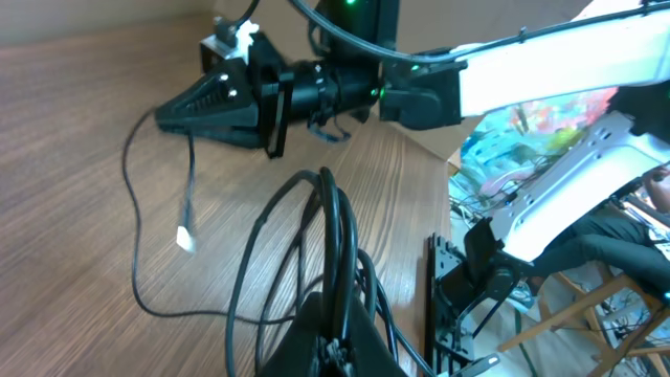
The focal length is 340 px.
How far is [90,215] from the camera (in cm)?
37.5

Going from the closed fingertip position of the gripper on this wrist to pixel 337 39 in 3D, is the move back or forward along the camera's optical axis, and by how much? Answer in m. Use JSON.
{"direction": "forward", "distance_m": 0.186}

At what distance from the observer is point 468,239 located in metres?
0.500

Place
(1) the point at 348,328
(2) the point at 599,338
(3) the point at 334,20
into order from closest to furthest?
1. (1) the point at 348,328
2. (3) the point at 334,20
3. (2) the point at 599,338

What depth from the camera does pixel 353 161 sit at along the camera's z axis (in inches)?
28.91

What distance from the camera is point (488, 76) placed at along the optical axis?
302mm

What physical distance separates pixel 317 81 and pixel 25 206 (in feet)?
1.083

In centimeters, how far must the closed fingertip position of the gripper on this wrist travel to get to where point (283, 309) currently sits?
34.2

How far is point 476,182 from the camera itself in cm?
274.1

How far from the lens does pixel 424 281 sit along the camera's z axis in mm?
581

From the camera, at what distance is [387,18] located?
28.8 cm

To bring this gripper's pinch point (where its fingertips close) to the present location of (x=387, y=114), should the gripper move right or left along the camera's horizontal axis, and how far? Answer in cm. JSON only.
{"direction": "right", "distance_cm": 5.0}

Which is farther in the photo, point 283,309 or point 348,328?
point 283,309

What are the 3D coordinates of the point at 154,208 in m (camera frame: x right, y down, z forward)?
(-0.225, 0.024, 0.420)

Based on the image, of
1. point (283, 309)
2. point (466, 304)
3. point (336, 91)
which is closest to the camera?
point (336, 91)

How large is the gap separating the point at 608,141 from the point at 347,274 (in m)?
0.393

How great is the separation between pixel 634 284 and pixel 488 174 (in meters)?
1.294

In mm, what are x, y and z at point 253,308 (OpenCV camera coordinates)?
(-95, 139, 395)

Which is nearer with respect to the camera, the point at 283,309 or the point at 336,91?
the point at 336,91

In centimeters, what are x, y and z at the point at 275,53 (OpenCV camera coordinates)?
(-4.8, -10.8, 27.0)

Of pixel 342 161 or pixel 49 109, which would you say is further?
pixel 342 161

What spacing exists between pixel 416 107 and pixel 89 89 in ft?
1.605

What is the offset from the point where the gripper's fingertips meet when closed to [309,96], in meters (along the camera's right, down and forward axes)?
(-0.022, -0.115, 0.201)

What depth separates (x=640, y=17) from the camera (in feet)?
0.926

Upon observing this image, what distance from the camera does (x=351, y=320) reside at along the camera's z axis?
0.074 m

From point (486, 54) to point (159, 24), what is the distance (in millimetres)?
721

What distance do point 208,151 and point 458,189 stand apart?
256.5cm
